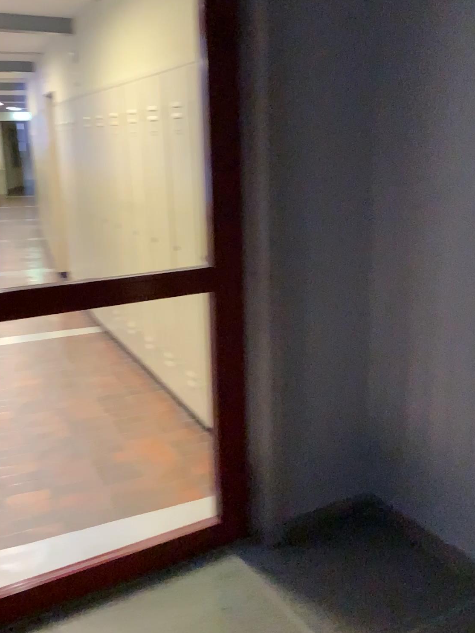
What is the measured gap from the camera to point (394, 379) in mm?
2599

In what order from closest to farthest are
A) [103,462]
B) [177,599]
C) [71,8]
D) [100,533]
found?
[177,599] < [100,533] < [103,462] < [71,8]

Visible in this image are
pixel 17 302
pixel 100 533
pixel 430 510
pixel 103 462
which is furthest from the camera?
pixel 103 462

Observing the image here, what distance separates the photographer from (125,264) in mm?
4421

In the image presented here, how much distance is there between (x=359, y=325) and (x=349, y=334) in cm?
6

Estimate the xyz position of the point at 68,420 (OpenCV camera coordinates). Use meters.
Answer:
(-0.94, 0.58, 3.84)

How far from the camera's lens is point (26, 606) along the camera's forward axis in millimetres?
2295

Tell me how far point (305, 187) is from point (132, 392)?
221cm

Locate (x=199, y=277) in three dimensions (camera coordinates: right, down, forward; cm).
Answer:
(-13, -14, 238)

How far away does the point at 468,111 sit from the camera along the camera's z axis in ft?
6.82

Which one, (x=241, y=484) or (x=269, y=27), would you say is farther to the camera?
(x=241, y=484)

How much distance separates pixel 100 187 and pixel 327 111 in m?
2.70

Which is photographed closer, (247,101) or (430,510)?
(247,101)

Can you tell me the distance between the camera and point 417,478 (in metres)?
2.57

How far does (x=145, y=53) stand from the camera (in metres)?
3.59

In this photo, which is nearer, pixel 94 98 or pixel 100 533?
pixel 100 533

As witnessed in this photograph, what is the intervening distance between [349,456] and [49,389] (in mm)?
2209

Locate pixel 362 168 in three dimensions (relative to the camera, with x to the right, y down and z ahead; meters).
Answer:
(0.48, -0.56, 2.55)

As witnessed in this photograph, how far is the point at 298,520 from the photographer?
8.98 feet

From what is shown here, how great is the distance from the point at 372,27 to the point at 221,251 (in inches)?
38.3

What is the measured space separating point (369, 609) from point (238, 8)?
202 centimetres

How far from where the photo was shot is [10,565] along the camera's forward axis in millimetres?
2530

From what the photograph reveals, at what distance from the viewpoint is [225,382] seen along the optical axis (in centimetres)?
249
